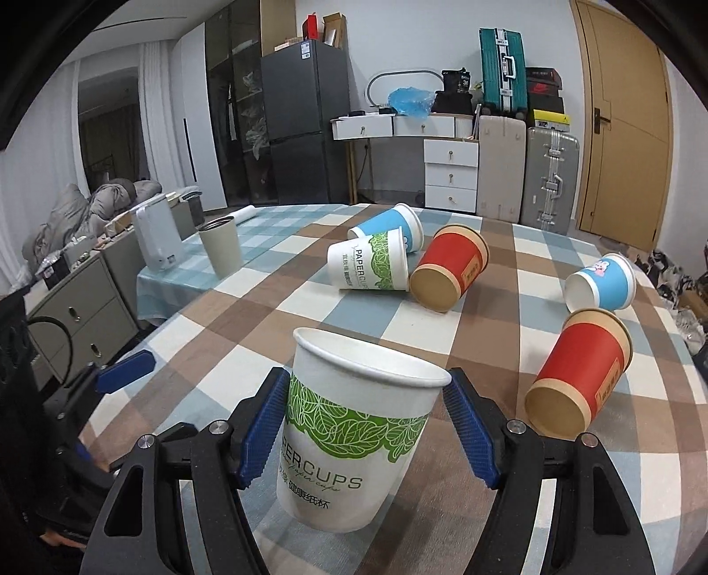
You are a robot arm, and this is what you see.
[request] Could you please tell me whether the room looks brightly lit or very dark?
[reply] Brightly lit
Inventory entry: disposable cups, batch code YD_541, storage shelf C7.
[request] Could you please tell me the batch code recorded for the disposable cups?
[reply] YD_541
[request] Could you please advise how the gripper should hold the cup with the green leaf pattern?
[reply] Please grip it gently, as squeezing too hard could crush its thin sides.
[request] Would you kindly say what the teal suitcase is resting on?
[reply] A light-coloured upright suitcase
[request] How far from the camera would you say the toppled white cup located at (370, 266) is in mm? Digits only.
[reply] 275
